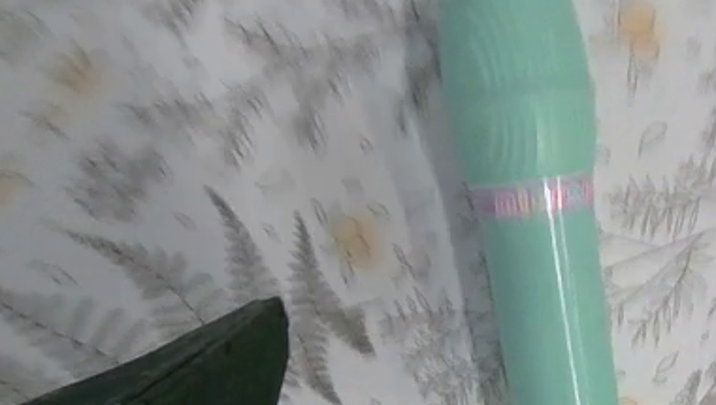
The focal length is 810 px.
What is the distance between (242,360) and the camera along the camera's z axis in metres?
0.137

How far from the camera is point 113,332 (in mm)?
264

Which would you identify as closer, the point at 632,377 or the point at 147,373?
the point at 147,373

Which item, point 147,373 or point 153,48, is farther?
point 153,48

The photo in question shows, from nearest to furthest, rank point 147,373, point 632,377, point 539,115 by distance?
point 147,373 → point 539,115 → point 632,377

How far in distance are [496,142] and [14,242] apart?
0.149 metres

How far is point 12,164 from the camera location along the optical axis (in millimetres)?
265

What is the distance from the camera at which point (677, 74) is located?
0.259 meters

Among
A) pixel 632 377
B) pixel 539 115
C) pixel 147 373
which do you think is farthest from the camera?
pixel 632 377

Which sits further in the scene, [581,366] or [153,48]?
[153,48]

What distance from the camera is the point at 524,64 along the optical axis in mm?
218

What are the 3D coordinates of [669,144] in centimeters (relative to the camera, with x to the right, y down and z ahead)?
(10.4, -2.0, 25.9)

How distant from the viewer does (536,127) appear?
0.715 ft

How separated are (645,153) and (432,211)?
2.90 inches

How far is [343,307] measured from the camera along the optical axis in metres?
0.262

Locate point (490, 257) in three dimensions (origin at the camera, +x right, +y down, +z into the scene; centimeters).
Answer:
(3.9, 1.6, 23.5)

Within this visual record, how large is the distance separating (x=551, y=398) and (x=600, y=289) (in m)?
0.035

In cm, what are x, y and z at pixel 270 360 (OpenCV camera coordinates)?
(-1.5, 2.9, 15.5)

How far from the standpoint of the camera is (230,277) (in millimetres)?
263

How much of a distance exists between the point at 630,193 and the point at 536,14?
0.074 m

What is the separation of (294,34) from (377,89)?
30 millimetres

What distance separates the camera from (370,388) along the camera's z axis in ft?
0.858

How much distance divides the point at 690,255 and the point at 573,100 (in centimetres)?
7.9
